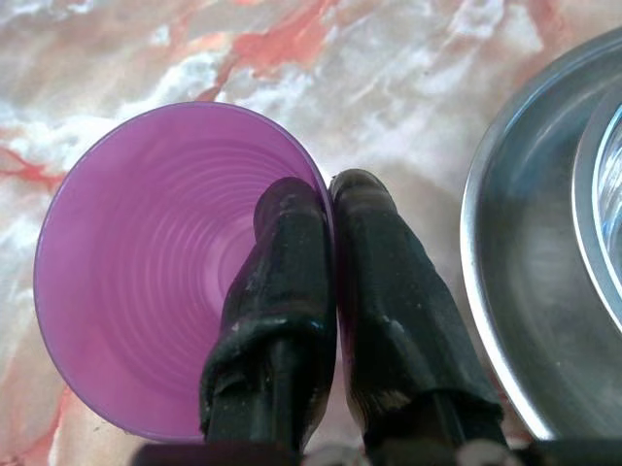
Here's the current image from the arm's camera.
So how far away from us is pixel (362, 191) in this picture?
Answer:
Approx. 0.085 m.
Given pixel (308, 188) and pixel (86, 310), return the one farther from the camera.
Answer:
Pixel (86, 310).
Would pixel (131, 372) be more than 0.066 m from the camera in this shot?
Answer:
Yes.
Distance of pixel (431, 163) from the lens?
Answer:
Approx. 0.181 m.
